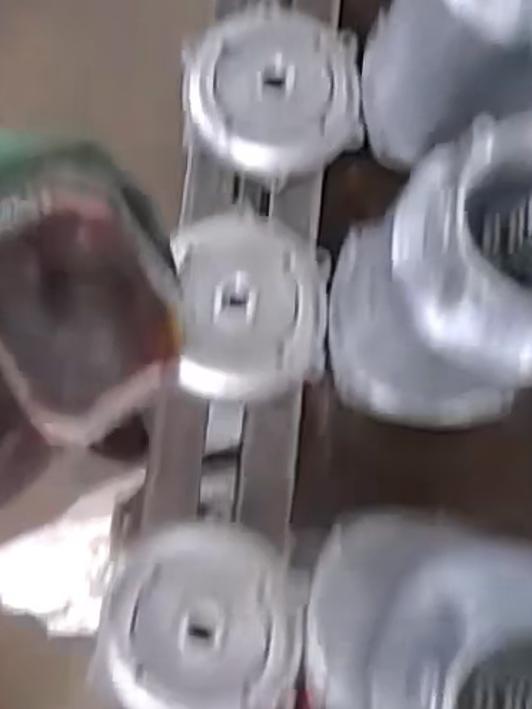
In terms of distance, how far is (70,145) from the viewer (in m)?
0.320

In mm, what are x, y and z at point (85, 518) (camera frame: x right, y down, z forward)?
(-233, 211, 1046)

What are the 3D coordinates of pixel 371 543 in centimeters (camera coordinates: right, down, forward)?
(6.3, 11.6, 51.5)

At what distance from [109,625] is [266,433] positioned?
0.160m

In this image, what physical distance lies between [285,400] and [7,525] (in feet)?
2.731

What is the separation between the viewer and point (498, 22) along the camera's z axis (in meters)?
0.453

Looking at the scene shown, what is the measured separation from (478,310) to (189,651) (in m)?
0.274

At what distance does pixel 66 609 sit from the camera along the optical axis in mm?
1126

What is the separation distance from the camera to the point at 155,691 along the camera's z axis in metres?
0.507

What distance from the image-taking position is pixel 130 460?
4.250 feet

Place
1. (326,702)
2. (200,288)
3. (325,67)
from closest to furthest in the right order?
(326,702) < (200,288) < (325,67)

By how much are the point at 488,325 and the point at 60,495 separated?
102.5 cm

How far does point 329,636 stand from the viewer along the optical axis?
1.620ft

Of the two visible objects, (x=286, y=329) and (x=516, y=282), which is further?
(x=286, y=329)

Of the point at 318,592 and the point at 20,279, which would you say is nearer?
the point at 20,279

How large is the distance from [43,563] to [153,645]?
599mm

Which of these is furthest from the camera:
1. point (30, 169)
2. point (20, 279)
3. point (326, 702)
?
point (326, 702)

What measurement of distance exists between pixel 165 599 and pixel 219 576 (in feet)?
0.122

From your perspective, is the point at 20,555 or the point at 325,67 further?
the point at 20,555

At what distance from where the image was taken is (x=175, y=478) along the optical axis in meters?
0.571

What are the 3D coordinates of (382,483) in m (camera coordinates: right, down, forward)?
(0.075, 0.085, 0.552)

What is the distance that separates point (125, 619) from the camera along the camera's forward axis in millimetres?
513

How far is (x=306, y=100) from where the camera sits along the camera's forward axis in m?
0.596
